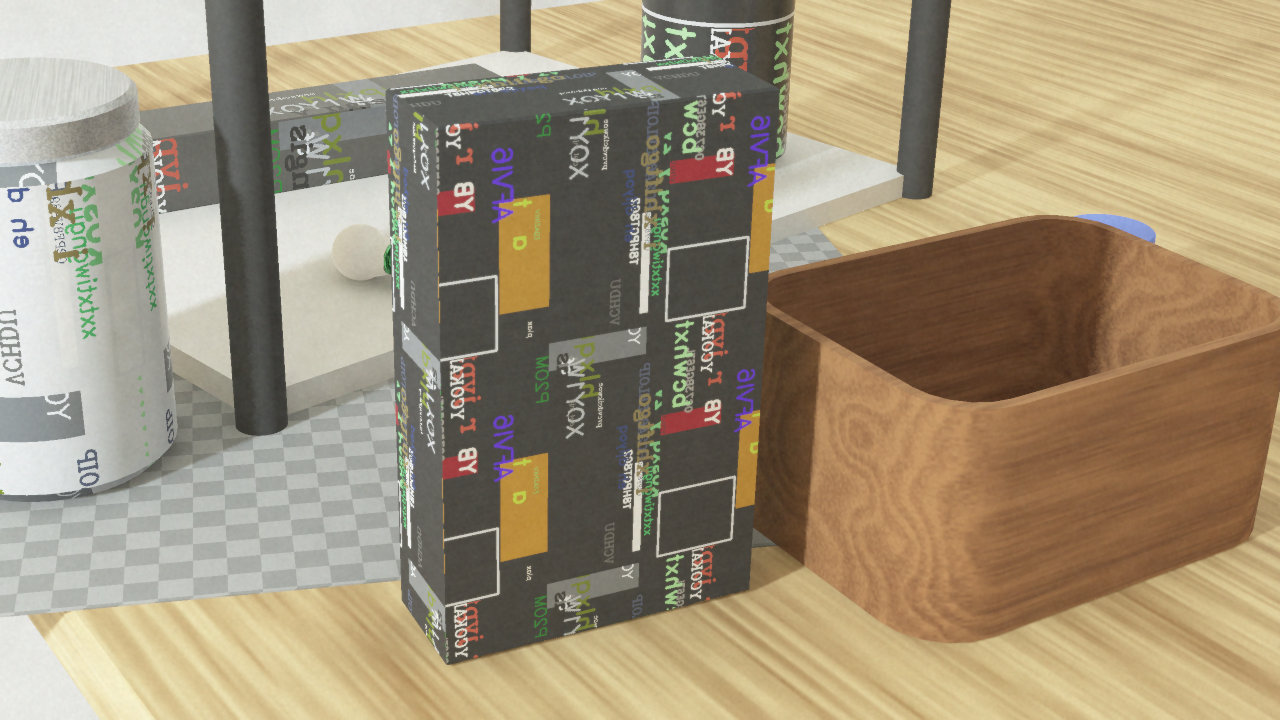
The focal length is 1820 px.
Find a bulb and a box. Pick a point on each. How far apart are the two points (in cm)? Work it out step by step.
Bulb: pixel (362, 252), depth ≈ 76.6 cm
Box: pixel (577, 343), depth ≈ 51.6 cm
Difference across the image ≈ 10.7 cm
Depth difference = 76.6 − 51.6 = 25.0 cm
Total distance = √(difference across the image² + depth difference²) = √(10.7² + 25.0²) = 27.2 cm
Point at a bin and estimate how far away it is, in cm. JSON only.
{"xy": [1027, 468], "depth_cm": 54.1}
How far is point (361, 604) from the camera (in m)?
0.571
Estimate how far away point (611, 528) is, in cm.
54.7
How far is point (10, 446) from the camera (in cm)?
60.7
